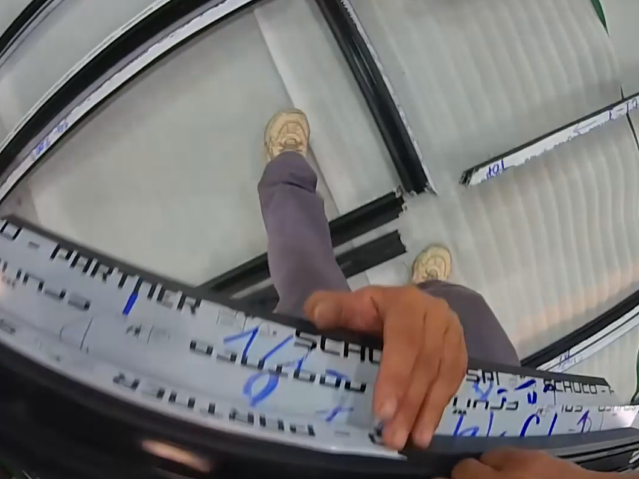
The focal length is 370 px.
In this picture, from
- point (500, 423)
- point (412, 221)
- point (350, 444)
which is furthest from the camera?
point (412, 221)

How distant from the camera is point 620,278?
1109mm

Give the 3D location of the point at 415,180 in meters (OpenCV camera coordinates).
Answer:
(0.267, -0.163, 1.004)

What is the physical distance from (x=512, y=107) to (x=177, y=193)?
1055 millimetres

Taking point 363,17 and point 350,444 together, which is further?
point 363,17

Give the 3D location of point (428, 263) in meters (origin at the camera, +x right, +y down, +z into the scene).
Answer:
(0.330, 0.073, 1.090)

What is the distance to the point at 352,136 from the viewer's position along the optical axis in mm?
1005

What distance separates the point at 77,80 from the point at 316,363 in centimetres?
120.2

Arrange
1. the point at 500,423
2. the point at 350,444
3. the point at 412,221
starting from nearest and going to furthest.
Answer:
the point at 350,444 < the point at 500,423 < the point at 412,221

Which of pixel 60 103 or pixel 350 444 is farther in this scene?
pixel 60 103

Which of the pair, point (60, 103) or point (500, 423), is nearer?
point (500, 423)

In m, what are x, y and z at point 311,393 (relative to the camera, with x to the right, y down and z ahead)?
(-0.006, 0.099, 0.226)

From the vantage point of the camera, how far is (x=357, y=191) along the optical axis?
106.6cm

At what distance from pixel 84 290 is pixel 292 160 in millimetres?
779

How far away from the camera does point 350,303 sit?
0.883 feet

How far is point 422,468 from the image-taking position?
207 millimetres

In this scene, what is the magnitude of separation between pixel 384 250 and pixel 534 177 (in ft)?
1.729

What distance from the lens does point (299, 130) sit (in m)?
0.931

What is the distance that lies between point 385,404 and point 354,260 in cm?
92.2

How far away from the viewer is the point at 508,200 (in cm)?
103.4

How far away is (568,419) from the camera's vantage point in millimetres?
280

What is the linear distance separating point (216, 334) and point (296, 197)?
65.3 cm

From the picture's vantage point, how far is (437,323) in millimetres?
246
